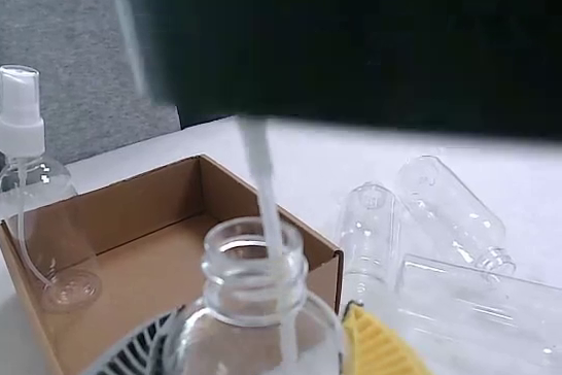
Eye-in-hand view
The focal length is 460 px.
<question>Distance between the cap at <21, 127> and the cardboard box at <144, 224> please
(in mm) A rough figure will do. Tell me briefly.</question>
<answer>Close to 131 mm.</answer>
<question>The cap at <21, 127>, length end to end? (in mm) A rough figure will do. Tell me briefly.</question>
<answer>I'd put the cap at <21, 127> at 46 mm.</answer>
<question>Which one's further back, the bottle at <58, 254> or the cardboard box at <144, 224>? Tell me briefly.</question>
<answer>I'd go with the cardboard box.</answer>
